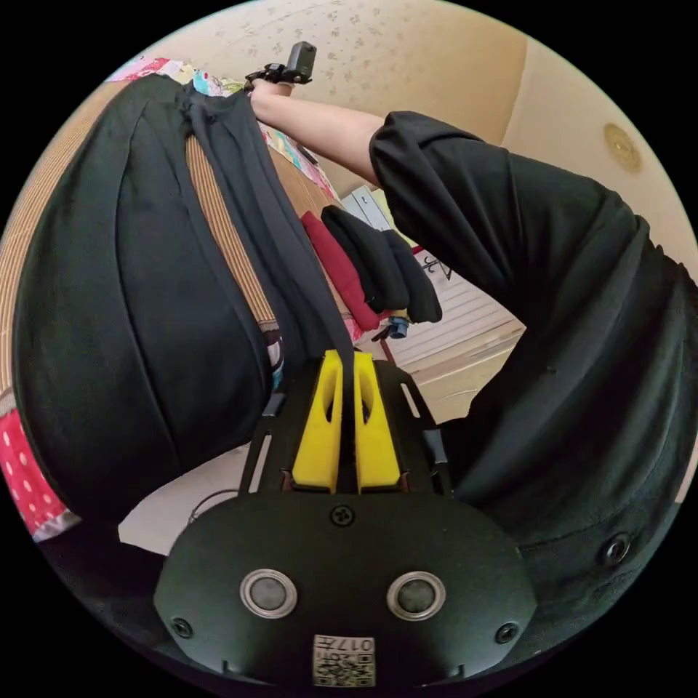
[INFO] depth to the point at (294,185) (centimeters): 69.0
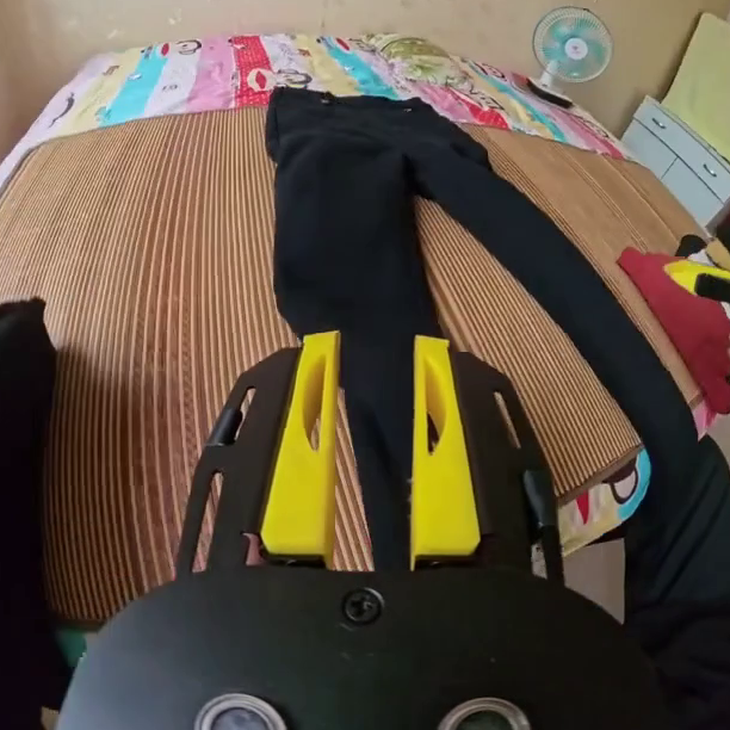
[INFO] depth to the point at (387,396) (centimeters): 36.3
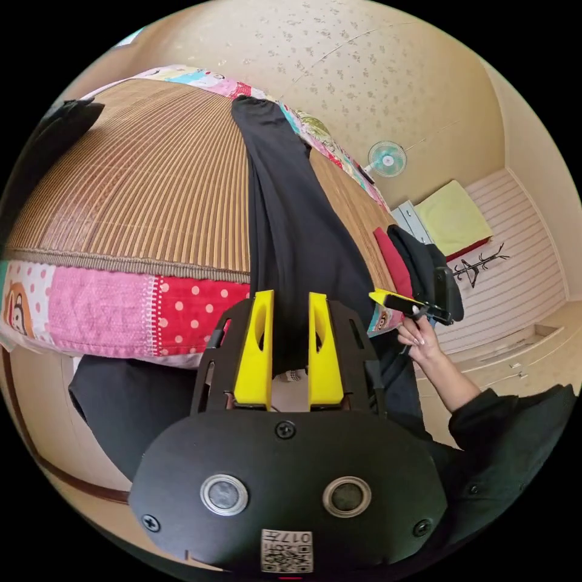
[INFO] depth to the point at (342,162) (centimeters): 109.3
